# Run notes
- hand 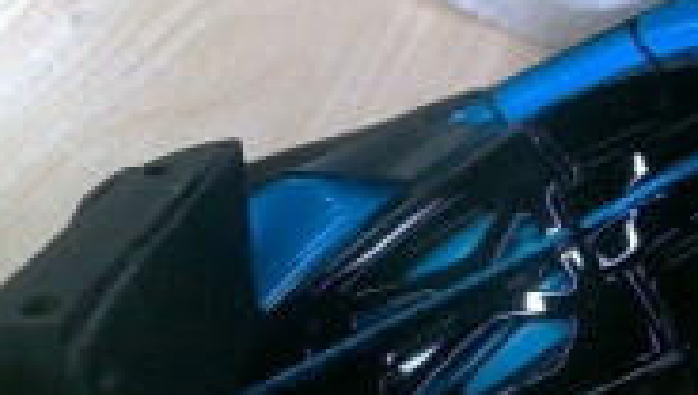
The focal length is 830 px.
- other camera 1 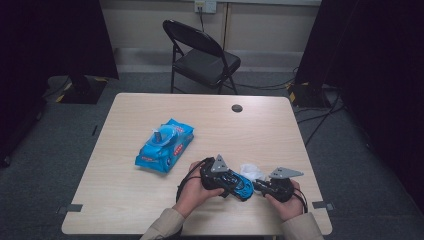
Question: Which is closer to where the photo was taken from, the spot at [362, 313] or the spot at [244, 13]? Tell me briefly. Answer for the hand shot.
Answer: The spot at [362, 313], I think.

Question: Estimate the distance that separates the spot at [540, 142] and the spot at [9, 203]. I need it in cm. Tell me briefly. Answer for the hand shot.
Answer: About 9.4 cm.

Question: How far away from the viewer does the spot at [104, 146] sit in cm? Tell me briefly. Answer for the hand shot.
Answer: Close to 15.3 cm.

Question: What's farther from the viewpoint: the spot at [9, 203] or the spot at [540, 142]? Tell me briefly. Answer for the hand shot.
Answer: The farther one is the spot at [9, 203].

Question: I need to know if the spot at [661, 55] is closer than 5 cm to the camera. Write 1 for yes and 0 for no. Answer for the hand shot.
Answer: 0

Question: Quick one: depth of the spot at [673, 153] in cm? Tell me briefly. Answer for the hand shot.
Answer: The depth is 9.6 cm.

